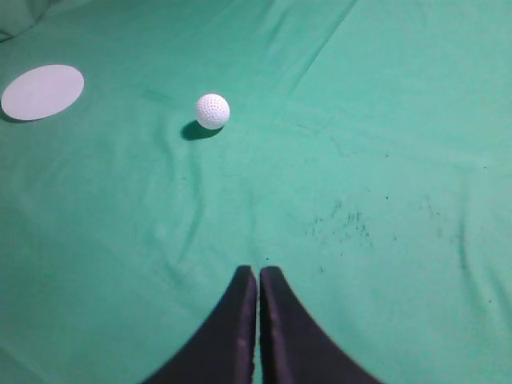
Prompt: I'm trying to tell which is farther from the camera, the ball at pixel (214, 111) or the plate at pixel (42, 91).
Response: The plate

Prompt: Is the ball at pixel (214, 111)'s width bigger than 0.018m?
Response: Yes

